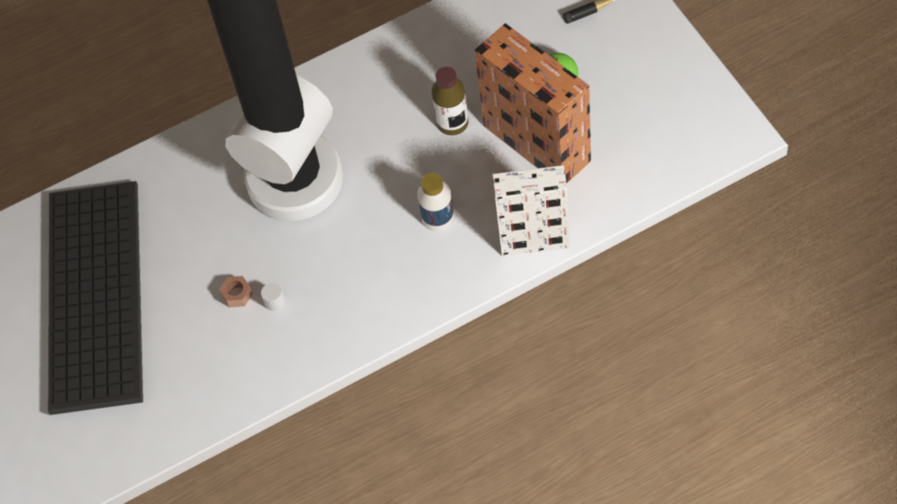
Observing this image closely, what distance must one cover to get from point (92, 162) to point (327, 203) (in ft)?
3.497

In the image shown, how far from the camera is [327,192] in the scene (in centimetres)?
253.8

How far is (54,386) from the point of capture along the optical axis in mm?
2437

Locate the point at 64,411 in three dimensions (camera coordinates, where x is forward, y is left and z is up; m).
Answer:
(2.427, 0.527, -0.219)

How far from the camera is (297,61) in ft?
11.665

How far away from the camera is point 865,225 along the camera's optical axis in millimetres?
3261

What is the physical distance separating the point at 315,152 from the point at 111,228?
319 mm

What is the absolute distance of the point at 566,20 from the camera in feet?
8.797

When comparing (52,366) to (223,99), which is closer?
(52,366)

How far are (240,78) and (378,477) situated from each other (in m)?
1.014

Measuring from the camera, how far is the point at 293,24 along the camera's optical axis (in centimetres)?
360.3

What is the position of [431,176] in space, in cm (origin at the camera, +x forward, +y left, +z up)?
(246.2, 2.4, 10.5)

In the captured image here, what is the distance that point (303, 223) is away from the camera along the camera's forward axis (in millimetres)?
2554

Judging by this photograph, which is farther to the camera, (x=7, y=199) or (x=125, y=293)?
(x=7, y=199)

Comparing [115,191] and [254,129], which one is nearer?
[254,129]

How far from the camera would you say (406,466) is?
3099mm

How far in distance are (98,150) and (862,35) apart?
1522mm
